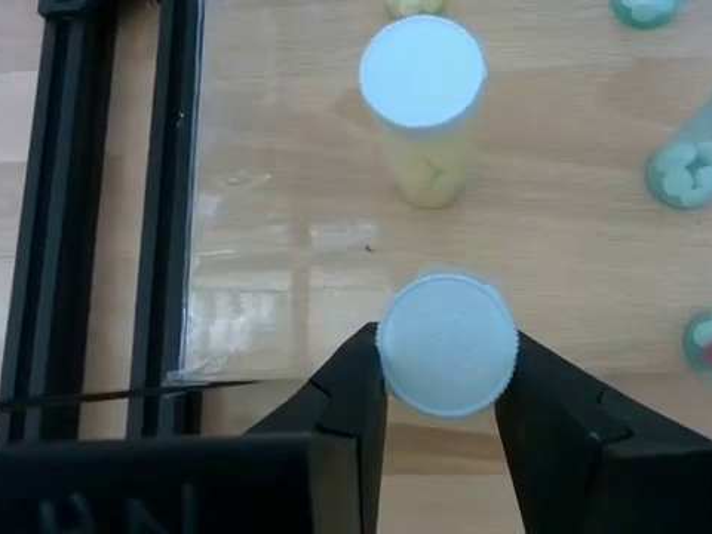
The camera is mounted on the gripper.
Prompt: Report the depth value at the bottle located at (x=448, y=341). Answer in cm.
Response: 8.8

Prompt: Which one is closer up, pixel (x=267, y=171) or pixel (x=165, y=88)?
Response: pixel (x=267, y=171)

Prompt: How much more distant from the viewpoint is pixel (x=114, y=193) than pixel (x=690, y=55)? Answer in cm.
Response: 8.1

